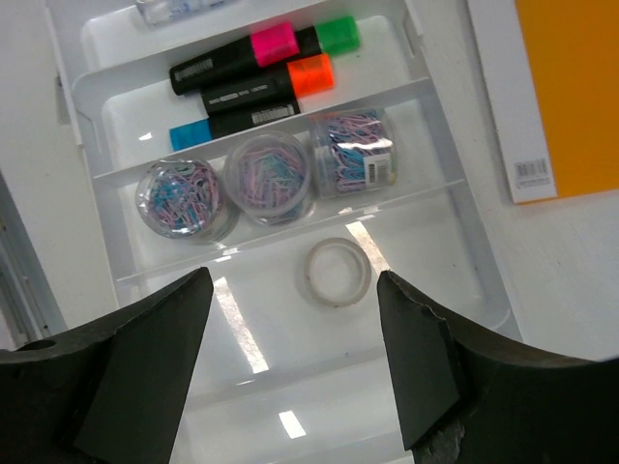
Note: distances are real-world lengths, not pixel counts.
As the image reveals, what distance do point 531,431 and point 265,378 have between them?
0.849ft

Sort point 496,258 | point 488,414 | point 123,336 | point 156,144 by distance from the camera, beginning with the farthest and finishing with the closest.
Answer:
point 156,144 > point 496,258 > point 123,336 > point 488,414

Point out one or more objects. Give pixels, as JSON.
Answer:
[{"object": "tape ring", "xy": [333, 271]}]

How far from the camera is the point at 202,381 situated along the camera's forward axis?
0.963ft

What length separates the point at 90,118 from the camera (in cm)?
30.3

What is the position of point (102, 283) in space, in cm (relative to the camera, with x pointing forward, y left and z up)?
(31.1, 17.2, -3.8)

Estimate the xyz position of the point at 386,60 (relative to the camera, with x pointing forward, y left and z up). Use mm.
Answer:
(310, -63, 146)

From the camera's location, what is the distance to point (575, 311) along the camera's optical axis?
28.6 centimetres

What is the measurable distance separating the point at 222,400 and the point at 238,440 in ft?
0.105

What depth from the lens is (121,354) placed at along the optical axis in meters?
0.081

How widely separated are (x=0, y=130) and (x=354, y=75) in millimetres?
312

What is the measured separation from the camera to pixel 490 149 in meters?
0.301

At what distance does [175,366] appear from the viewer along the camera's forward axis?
113mm

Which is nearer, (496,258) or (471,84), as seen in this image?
(496,258)

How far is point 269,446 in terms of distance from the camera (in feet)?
0.942

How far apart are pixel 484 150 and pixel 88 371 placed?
1.015 feet

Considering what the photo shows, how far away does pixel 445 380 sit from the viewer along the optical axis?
0.257 ft
